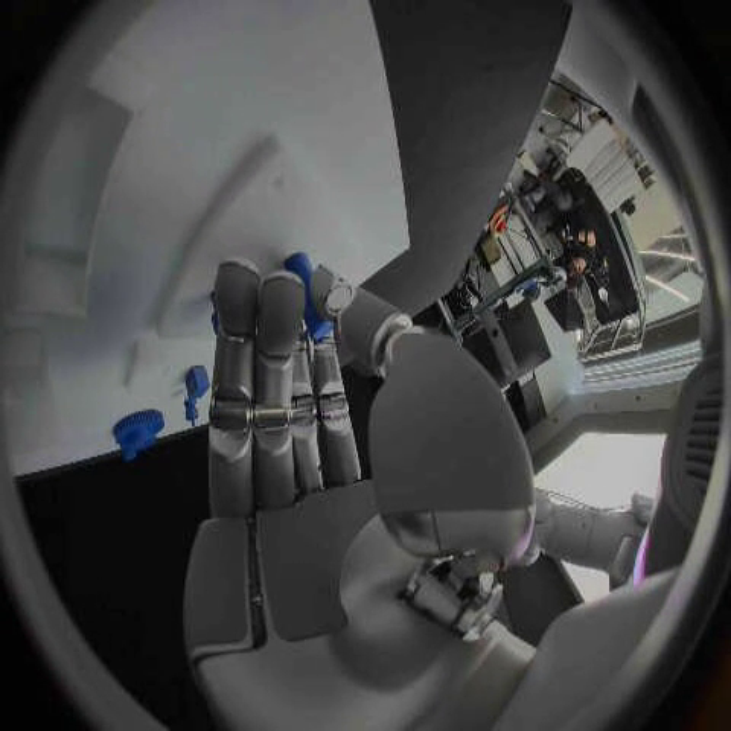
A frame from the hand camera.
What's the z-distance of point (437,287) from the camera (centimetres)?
Somewhere near 43.7cm.
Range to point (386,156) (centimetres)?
9.0cm or so.
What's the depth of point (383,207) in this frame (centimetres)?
I'd estimate 12.8cm.
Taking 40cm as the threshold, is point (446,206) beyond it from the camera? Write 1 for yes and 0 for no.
0
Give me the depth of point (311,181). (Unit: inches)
I'd say 3.3in.
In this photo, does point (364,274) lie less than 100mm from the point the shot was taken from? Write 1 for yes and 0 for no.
0
